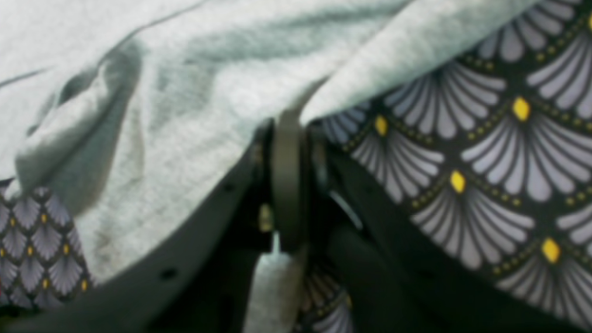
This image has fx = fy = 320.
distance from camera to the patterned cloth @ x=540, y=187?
8.5 centimetres
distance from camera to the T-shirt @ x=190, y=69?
13.7 centimetres
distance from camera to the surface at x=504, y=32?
8.8 centimetres
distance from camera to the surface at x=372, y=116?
10.3 centimetres
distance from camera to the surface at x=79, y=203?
17.6 centimetres
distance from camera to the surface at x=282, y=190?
9.3 centimetres
